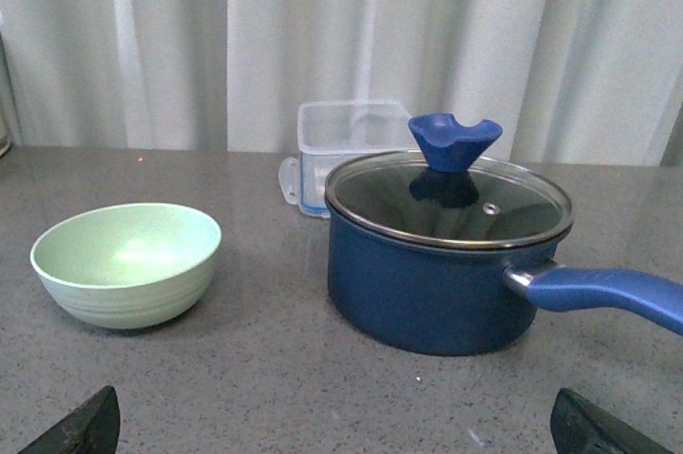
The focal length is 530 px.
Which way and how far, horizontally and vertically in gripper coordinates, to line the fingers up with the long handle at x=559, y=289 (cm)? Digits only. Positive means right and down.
+14, +8
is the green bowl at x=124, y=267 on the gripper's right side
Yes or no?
no
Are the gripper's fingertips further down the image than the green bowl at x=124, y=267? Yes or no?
yes
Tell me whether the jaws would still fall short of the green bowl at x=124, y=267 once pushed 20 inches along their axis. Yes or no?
no
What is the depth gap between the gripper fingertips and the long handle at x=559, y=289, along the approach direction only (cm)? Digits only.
17
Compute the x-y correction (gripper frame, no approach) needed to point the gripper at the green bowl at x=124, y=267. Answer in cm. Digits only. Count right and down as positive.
-14, +14
